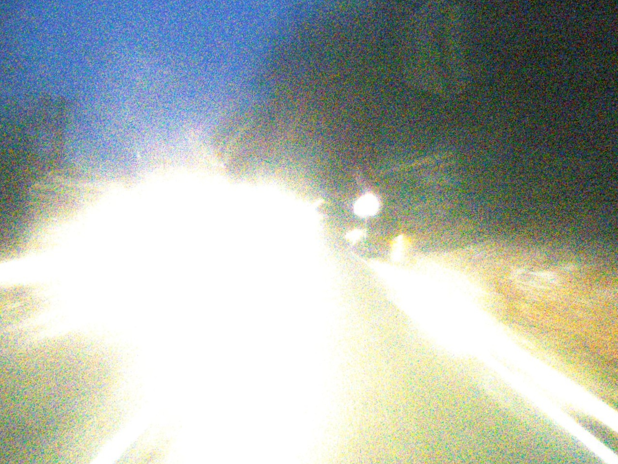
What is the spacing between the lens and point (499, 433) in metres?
6.05

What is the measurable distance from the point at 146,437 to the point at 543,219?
19.9 meters

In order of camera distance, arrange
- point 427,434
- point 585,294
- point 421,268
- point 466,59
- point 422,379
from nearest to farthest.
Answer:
point 427,434
point 422,379
point 585,294
point 421,268
point 466,59

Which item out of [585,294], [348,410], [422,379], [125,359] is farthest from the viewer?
[585,294]

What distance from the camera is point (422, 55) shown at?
37.0 meters

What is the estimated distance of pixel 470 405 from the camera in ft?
22.4

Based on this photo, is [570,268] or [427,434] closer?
[427,434]

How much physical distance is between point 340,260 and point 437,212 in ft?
23.9

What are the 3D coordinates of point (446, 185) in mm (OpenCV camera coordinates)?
(9022, -2902, 51103)

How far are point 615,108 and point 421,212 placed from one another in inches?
1304

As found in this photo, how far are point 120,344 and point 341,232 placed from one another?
4313cm

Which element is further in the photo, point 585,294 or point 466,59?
point 466,59

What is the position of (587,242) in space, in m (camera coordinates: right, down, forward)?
(5.53, 0.20, 15.34)

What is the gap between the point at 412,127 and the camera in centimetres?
5250

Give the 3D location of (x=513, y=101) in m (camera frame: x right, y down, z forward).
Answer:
(6.96, -4.23, 26.34)

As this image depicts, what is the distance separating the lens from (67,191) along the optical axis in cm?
2967

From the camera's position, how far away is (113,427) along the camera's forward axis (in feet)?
20.4

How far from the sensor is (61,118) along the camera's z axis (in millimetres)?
29393

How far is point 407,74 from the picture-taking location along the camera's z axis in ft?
123

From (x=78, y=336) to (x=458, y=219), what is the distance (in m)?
42.6

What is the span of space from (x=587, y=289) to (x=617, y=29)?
6.88m

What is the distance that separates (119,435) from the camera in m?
6.11
